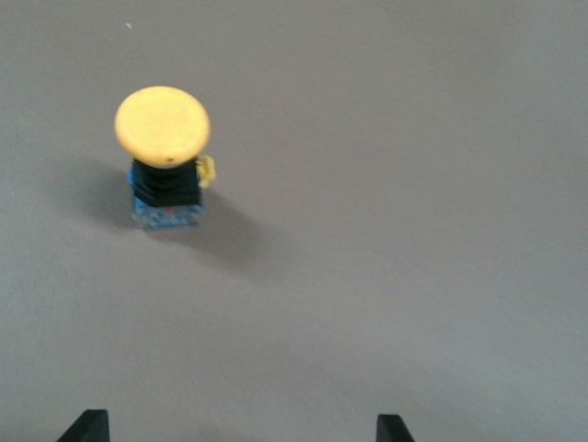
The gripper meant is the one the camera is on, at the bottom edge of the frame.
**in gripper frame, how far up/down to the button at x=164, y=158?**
Go 10.4 cm up.

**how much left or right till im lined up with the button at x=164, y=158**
That's 3.2 cm left.

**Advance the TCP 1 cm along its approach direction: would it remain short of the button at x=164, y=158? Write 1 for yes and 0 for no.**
1

